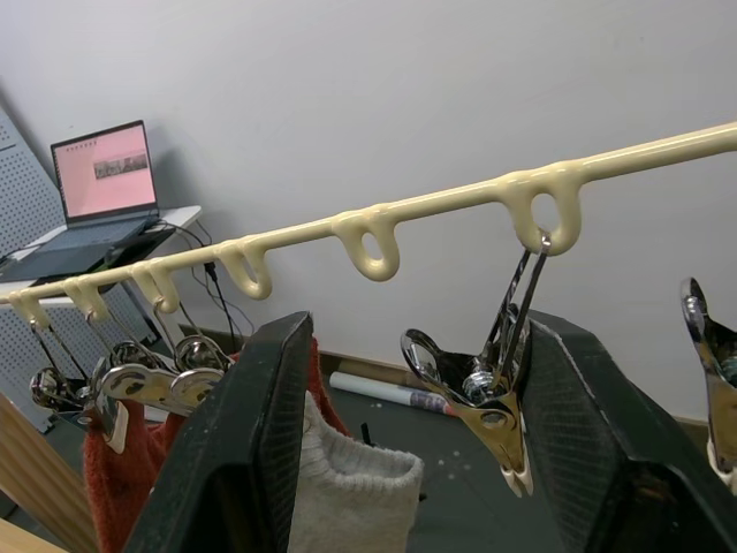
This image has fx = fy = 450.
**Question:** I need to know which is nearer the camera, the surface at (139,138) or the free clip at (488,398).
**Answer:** The free clip at (488,398).

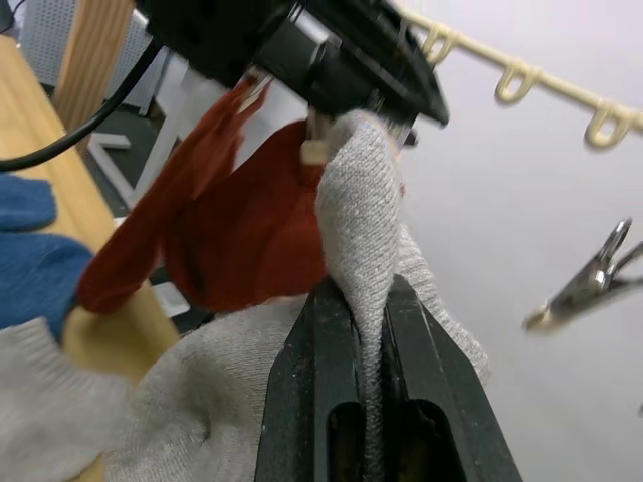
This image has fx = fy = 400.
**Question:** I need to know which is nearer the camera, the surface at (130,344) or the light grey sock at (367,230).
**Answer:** The light grey sock at (367,230).

